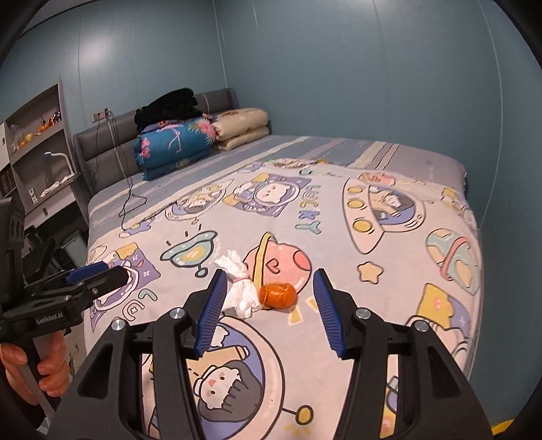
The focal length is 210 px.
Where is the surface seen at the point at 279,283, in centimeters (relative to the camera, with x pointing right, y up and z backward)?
(1.4, -11.4, -36.1)

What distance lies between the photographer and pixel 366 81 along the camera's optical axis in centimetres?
114.8

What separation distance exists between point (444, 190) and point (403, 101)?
89.6 centimetres

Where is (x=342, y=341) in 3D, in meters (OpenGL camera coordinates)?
(0.028, -0.048, -0.068)

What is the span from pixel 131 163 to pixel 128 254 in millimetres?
1446

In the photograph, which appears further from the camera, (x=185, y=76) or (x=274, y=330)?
(x=185, y=76)

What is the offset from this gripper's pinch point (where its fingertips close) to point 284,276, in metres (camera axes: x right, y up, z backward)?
(0.023, -0.072, -0.261)

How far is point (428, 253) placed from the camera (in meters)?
0.323

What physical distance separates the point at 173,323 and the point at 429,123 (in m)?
1.589

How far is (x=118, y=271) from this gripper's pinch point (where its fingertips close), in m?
0.134

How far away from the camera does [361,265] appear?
0.361m

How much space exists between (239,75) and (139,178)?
5.114ft

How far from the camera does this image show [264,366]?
23.7 centimetres

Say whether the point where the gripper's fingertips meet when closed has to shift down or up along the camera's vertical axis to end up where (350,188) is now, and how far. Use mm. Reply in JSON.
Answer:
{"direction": "up", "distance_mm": 137}

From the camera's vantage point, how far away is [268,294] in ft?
1.076

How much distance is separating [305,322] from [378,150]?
1.198 m

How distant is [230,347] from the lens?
270mm

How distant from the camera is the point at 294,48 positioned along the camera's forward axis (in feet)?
4.436

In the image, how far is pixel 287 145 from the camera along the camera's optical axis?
1505mm

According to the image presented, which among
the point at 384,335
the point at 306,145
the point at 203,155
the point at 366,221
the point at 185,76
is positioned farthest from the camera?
the point at 185,76

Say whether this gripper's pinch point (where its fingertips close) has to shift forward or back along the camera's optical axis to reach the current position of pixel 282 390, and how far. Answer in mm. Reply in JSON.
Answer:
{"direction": "forward", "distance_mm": 70}

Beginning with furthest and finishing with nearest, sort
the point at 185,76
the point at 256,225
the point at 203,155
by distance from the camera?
the point at 185,76
the point at 203,155
the point at 256,225

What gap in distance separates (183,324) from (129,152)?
1996 millimetres

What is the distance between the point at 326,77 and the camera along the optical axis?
1.343 metres

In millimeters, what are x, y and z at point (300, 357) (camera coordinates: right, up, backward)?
(40, -191, -241)

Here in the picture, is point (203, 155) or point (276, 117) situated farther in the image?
point (276, 117)

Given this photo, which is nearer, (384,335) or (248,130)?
(384,335)
